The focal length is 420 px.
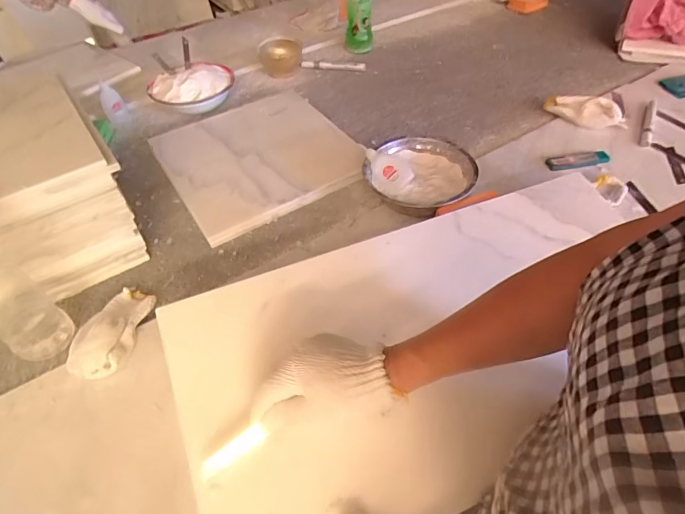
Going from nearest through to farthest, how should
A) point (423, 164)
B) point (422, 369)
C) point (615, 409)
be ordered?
1. point (615, 409)
2. point (422, 369)
3. point (423, 164)

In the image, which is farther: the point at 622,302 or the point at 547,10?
the point at 547,10

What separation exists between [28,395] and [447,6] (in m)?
1.248

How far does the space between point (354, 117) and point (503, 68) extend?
0.369 meters

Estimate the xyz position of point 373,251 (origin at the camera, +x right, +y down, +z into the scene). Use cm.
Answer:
(3.9, -0.7, 53.6)

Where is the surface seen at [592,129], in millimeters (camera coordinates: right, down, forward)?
(437, -223, 738)

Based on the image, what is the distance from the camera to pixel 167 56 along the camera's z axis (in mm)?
1037

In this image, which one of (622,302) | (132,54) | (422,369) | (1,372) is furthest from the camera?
(132,54)

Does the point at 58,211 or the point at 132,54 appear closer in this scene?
the point at 58,211

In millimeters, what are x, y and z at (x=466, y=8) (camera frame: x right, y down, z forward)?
(333, -670, 1140)

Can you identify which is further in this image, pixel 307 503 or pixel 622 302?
pixel 307 503

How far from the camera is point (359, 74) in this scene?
926mm

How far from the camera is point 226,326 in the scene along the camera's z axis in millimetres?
457

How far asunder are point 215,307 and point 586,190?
527 millimetres

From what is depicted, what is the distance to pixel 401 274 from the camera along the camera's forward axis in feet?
1.745

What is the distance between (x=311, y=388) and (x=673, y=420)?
0.256m

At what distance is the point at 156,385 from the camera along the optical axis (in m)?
0.460

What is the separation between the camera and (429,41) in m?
1.016

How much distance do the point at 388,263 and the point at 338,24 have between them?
79.7cm

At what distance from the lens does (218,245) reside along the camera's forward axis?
0.615 meters

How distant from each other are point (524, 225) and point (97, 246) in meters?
0.559

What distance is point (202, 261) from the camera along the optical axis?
1.962ft

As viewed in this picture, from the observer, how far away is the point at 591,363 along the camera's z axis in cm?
19.4
